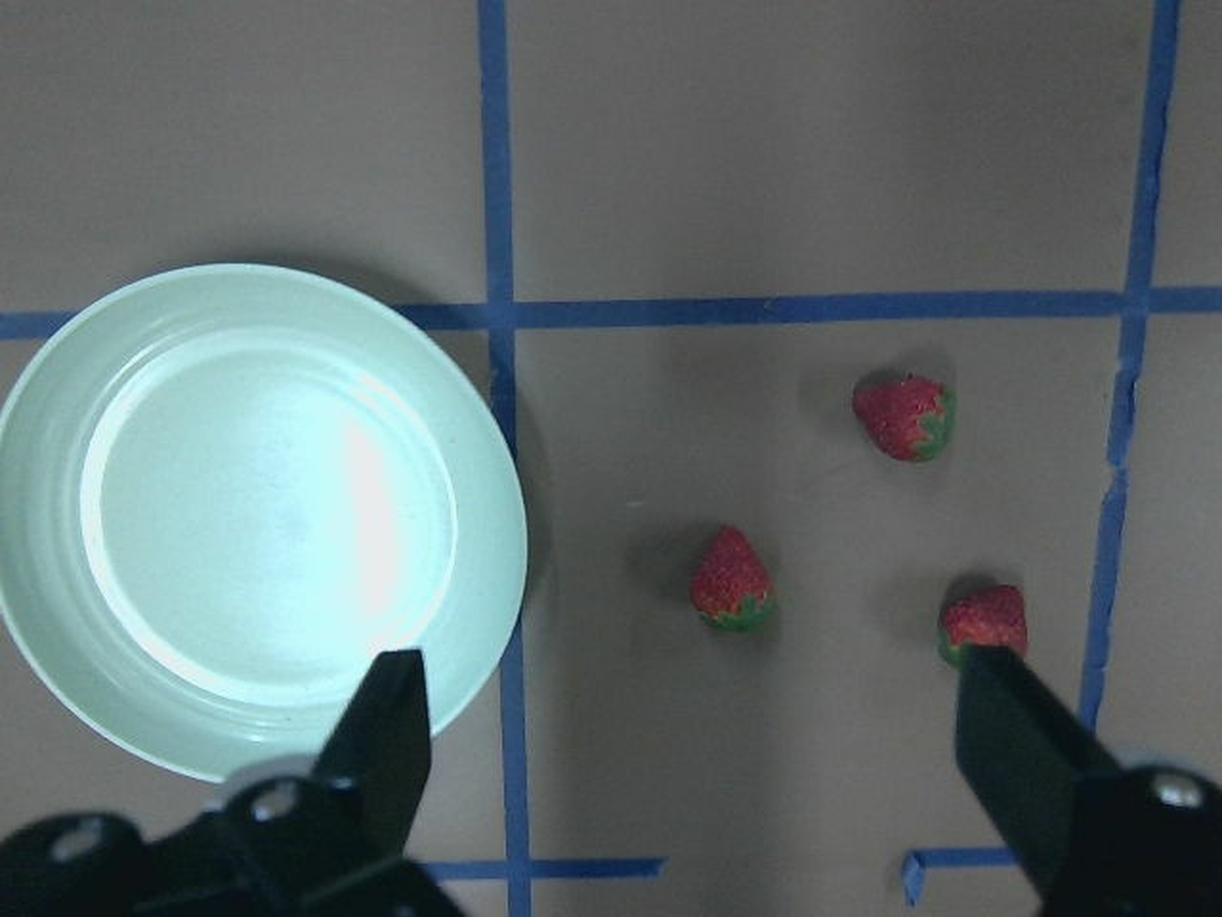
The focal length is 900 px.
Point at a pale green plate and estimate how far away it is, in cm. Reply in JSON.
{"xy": [260, 491], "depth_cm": 33.7}
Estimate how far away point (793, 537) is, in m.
0.350
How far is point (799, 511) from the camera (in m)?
0.348
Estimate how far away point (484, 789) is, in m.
0.374
